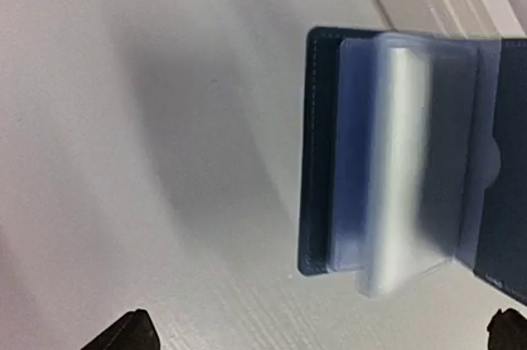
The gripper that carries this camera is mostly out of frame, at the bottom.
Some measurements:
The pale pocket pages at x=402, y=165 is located 63 millimeters from the end effector's fingertips.
